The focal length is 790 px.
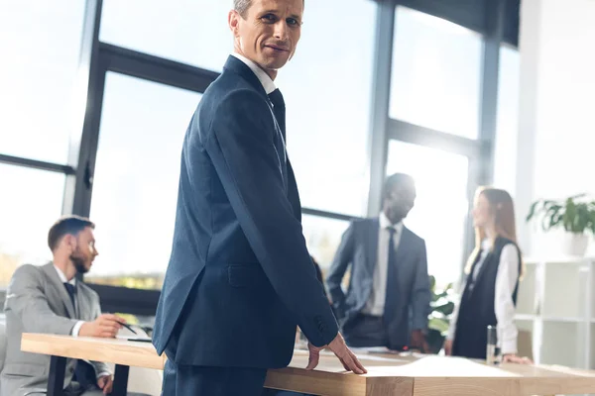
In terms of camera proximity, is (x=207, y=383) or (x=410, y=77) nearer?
(x=207, y=383)

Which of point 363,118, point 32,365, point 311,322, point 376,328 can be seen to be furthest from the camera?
point 363,118

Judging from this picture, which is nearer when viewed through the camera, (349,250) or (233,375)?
(233,375)

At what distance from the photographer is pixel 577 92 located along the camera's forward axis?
5.79 m

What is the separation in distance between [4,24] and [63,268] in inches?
60.1

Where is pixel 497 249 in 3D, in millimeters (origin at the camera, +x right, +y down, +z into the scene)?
(956, 249, 3789)

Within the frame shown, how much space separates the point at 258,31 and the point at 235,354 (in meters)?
0.62

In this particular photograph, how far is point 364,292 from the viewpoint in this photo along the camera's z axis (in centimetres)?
383

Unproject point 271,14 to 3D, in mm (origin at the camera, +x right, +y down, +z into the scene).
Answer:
(-51, -356, 1533)

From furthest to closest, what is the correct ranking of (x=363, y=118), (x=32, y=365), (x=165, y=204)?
(x=363, y=118)
(x=165, y=204)
(x=32, y=365)

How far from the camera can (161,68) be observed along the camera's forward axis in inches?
183

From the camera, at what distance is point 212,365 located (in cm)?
138

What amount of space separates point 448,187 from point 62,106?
3.08m

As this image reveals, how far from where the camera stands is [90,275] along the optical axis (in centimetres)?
431

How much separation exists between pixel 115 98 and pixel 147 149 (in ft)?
1.13

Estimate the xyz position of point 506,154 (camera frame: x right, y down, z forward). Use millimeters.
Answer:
(1669, -345, 6332)

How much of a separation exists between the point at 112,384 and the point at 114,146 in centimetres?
195

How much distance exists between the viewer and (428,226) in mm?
5957

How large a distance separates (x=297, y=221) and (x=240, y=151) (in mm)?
159

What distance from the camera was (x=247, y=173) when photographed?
54.4 inches

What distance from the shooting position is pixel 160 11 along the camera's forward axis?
4.68 meters

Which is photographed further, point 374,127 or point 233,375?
point 374,127

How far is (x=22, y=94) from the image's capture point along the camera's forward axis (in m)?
4.21
